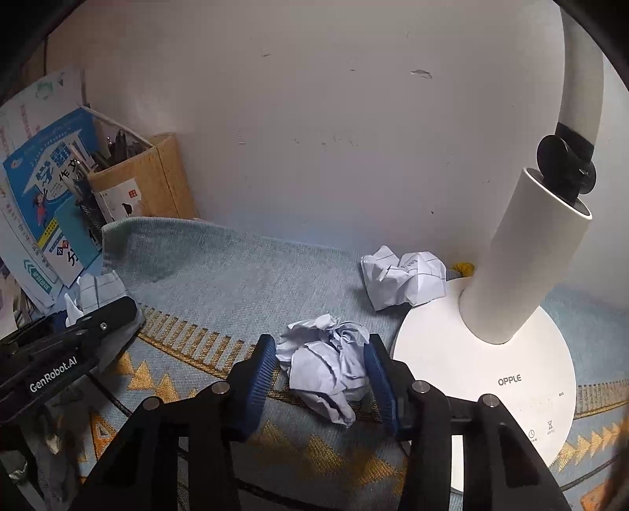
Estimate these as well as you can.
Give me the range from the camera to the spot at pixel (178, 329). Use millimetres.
163 mm.

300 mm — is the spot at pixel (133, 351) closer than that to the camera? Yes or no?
Yes.

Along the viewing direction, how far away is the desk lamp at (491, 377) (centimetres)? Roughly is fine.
11 cm.

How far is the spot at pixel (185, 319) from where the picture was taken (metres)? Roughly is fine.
0.17 m.

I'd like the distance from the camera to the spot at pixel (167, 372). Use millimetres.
138 mm.

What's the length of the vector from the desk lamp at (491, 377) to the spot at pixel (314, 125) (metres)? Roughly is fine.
0.20 m.

